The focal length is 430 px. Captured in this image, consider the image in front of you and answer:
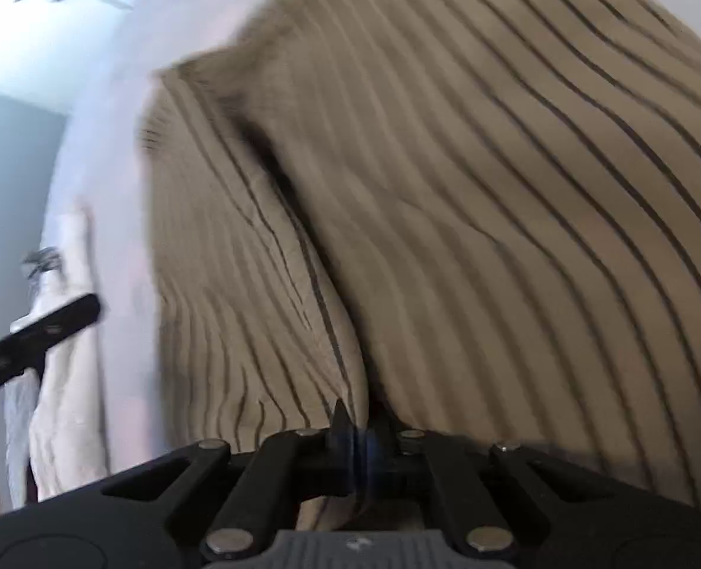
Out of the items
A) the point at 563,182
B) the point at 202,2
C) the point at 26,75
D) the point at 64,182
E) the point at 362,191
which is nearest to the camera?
the point at 563,182

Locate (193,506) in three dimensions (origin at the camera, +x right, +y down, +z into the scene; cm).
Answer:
(-2.6, 3.6, 6.3)

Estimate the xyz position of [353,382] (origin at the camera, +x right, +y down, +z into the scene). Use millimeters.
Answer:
(1, 28, 127)

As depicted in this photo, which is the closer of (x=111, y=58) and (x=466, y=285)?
(x=466, y=285)

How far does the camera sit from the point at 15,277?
1.522 m

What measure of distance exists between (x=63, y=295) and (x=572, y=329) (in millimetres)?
468

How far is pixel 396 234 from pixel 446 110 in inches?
1.74

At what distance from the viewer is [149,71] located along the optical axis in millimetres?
535

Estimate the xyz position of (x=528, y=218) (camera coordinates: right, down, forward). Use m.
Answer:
(0.048, -0.018, 0.113)

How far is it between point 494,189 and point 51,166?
2445mm

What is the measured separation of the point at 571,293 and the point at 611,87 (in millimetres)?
62

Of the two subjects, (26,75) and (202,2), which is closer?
(202,2)

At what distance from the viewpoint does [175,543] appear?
50 millimetres

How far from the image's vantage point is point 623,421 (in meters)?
0.090

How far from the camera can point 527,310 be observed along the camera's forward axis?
4.32 inches

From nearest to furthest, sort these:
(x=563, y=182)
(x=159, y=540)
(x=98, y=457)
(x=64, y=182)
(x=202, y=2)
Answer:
(x=159, y=540) < (x=563, y=182) < (x=98, y=457) < (x=202, y=2) < (x=64, y=182)

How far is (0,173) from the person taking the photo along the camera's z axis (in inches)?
63.37

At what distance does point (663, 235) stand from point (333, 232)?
4.14 inches

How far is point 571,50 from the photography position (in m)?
0.111

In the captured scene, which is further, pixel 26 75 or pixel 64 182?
pixel 26 75

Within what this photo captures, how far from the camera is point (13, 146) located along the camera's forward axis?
5.619ft

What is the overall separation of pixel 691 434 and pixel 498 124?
0.101 m

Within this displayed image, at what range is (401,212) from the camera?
5.44 inches
